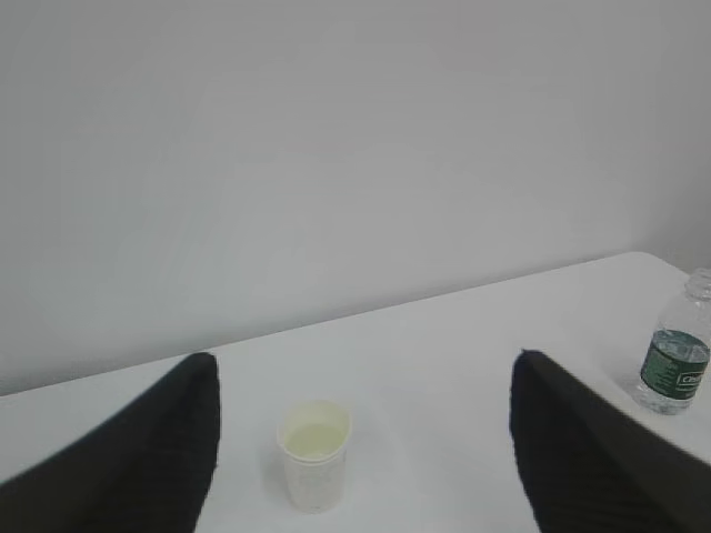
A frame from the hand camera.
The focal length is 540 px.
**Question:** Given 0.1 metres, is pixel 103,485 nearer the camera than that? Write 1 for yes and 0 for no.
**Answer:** 1

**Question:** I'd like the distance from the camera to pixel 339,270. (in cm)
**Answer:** 77.8 centimetres

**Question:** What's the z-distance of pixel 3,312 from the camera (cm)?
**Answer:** 64.8 centimetres

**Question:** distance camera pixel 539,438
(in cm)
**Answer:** 9.9 centimetres

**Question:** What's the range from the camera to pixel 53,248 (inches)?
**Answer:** 24.8 inches

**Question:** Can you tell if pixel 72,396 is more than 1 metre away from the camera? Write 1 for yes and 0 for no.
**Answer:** 0

